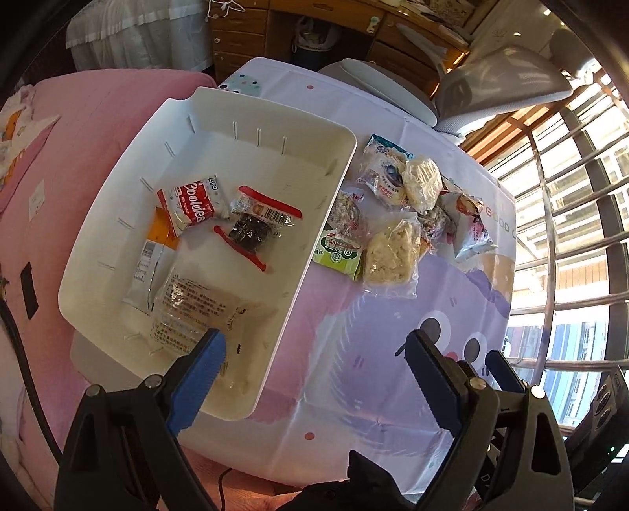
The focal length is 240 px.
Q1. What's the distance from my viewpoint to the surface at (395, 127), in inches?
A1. 14.3

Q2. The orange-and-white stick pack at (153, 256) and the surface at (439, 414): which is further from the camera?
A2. orange-and-white stick pack at (153, 256)

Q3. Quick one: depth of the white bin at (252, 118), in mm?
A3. 259

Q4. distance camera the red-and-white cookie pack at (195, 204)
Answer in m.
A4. 0.253

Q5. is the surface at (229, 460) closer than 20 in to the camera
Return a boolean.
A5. True

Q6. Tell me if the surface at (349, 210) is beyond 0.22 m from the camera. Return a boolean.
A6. True

